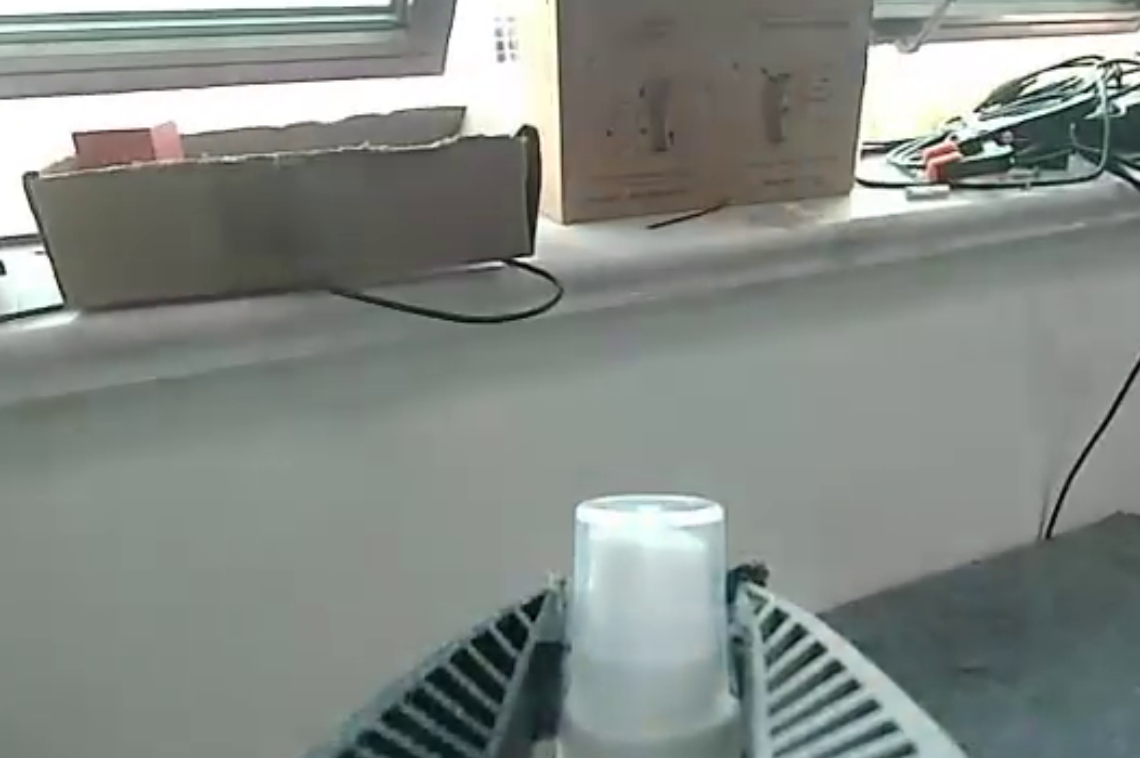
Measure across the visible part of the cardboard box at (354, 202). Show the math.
Actual span ≈ 18.0 cm
Edge pixels: (43, 236), (539, 182)
Apparent span = √((539 - 43)² + (236 - 182)²) = 499 px
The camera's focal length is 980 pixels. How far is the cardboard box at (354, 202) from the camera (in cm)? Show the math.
Distance from the camera = focal length × actual span / apparent span = 980 × 18.0 / 499 = 35.4 cm
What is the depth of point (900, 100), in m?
1.083
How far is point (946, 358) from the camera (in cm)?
61.7
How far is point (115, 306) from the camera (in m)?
0.368
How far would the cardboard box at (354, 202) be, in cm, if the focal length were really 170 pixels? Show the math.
Distance from the camera = focal length × actual span / apparent span = 170 × 18.0 / 499 = 6.1 cm
